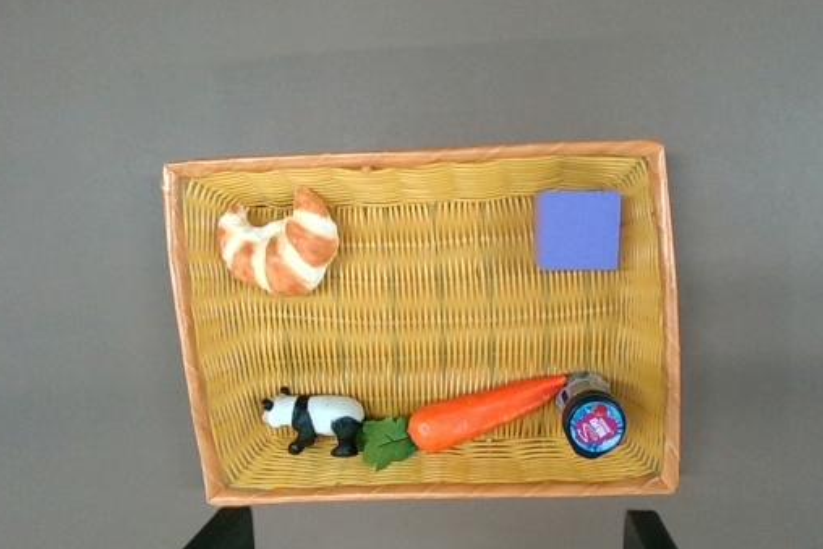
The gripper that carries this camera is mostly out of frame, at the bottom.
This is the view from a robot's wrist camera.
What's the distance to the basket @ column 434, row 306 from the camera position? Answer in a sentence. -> From the viewpoint of this photo, the basket @ column 434, row 306 is 560 millimeters away.
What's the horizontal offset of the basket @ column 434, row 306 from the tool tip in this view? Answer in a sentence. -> I need to move sideways to line up with the basket @ column 434, row 306, and the move is 29 millimeters to the left.
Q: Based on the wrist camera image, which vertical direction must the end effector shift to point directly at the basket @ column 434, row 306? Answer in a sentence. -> To point straight at the basket @ column 434, row 306, the robot's hand shifts in its camera picture up.
